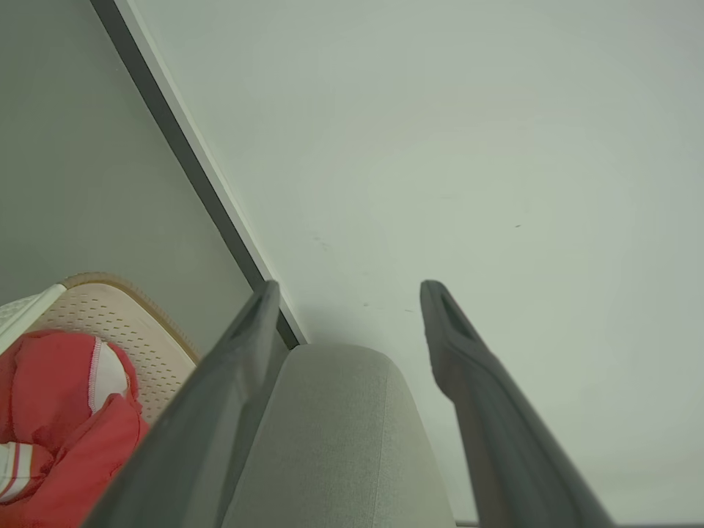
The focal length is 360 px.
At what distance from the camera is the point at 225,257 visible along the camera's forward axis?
78.8 cm

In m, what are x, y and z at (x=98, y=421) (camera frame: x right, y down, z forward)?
(-0.267, 0.166, 0.356)

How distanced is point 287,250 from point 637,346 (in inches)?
31.51

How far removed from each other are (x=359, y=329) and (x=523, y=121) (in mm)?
531

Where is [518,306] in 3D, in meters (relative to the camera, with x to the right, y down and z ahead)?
(0.356, 0.091, 0.755)

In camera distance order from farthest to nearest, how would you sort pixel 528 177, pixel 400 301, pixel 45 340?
pixel 400 301 > pixel 528 177 > pixel 45 340

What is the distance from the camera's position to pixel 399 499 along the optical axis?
0.561m

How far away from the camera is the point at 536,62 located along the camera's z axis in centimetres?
51.9

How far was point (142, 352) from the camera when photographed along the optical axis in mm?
425

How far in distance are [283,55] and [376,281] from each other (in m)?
0.442

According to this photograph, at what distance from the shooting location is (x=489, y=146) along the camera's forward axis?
0.590 m

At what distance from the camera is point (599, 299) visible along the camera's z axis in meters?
0.722

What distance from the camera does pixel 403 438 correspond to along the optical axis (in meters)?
0.661

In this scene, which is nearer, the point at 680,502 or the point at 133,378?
the point at 133,378

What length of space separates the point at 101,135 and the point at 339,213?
0.405 meters

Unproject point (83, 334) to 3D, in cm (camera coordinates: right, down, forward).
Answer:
(-31.3, 8.2, 40.0)

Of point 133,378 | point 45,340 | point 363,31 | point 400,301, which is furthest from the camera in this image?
point 400,301

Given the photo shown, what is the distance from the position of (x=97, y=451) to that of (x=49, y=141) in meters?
0.403

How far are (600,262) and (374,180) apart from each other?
46.4 centimetres

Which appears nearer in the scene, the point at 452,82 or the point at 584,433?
the point at 452,82

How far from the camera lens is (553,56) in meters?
0.512

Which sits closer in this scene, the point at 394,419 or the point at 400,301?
the point at 394,419

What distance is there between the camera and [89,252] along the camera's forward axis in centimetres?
49.2
